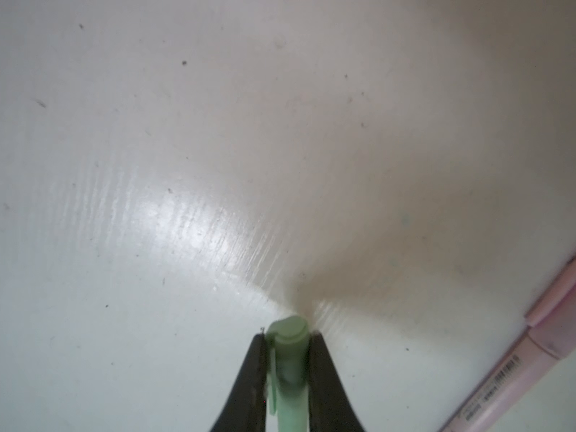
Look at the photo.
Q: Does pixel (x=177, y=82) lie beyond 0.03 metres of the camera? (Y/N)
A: Y
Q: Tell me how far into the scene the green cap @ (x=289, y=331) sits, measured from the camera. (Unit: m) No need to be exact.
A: 0.09
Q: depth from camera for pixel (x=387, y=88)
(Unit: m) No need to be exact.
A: 0.08
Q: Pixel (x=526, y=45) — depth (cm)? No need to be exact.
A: 8
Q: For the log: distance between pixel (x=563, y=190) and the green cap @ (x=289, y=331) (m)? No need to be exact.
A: 0.12
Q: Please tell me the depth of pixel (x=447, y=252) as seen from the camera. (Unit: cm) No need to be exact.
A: 10
